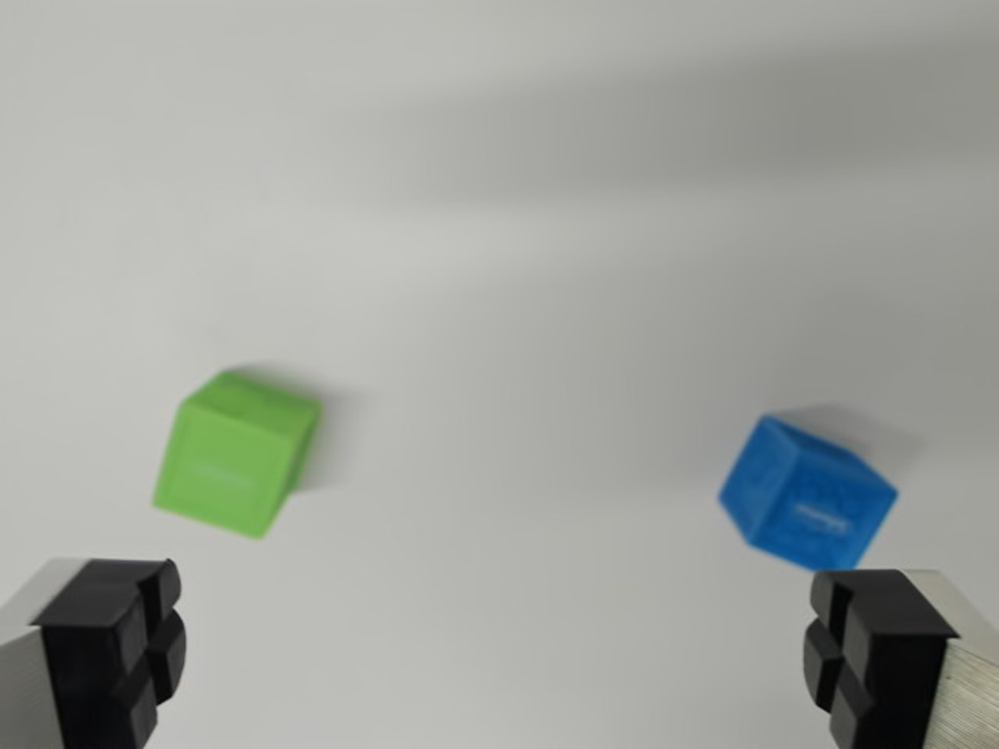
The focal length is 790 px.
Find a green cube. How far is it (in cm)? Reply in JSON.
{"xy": [241, 437], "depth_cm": 35.9}
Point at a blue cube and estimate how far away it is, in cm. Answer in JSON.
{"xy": [799, 495], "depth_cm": 37.4}
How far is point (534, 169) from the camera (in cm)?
38.4
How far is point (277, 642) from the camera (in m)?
0.451
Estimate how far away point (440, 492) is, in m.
0.428
